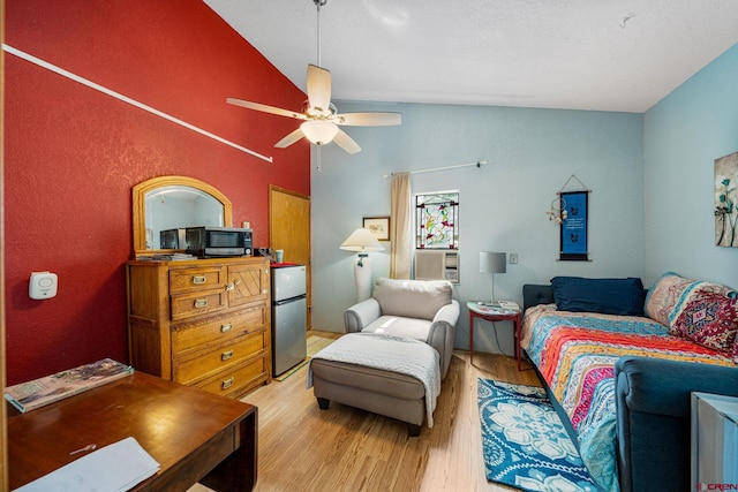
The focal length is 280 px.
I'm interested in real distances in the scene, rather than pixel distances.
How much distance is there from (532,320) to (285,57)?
12.7 ft

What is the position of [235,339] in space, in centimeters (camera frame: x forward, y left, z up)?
(233, 110, -77)

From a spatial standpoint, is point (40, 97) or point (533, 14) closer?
point (40, 97)

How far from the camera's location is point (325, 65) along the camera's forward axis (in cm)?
300

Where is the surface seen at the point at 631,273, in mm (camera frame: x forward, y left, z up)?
(3037, -2831, -299)

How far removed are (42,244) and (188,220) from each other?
90cm

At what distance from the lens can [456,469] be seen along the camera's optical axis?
5.53 feet

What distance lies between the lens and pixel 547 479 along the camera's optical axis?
1.60m

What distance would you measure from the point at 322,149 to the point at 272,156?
1.01 metres

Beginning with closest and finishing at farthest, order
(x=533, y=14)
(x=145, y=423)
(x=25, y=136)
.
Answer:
(x=145, y=423), (x=25, y=136), (x=533, y=14)

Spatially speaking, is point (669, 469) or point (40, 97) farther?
point (40, 97)

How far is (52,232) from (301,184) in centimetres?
268

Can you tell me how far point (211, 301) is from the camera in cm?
213

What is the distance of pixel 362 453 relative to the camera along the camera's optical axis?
180 cm

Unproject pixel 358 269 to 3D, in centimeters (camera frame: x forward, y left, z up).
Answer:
(366, 14, -30)

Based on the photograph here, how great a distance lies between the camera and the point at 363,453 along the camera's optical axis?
180cm

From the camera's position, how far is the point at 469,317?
320 cm

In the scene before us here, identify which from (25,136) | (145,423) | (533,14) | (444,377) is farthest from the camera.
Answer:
(444,377)

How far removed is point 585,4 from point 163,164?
10.5 ft

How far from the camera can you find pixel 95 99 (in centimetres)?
183

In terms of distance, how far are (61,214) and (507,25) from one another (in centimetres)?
321

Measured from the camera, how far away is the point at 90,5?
1811 mm

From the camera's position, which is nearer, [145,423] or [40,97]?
[145,423]
